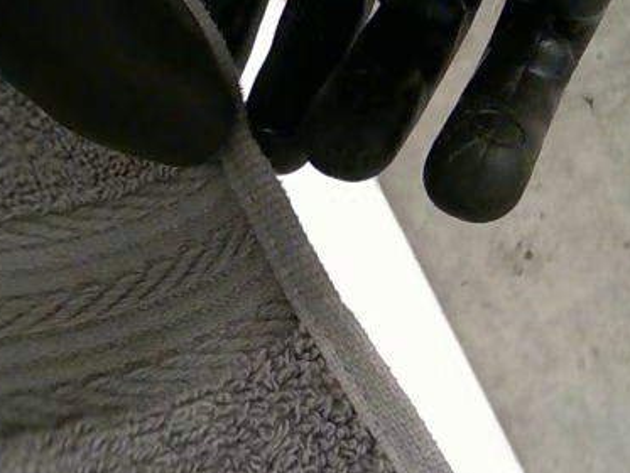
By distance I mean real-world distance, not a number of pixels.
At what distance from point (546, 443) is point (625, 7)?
330 mm

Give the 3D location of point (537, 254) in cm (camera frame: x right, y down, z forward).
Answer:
(17.1, 1.4, 52.7)

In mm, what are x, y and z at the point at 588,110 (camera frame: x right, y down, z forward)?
(203, -94, 508)

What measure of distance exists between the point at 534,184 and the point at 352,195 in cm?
14.1

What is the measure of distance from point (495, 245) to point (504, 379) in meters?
0.106

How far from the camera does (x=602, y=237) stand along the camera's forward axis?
50.6cm

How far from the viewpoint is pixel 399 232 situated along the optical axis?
54.9cm

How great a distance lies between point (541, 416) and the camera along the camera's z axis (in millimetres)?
528

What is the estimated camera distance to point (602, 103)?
0.503 meters

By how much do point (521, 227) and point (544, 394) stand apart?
130 mm

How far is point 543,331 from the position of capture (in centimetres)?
52.7

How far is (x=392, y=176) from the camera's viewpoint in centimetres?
58.1

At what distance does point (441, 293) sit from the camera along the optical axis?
22.11 inches

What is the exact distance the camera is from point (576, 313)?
20.29 inches
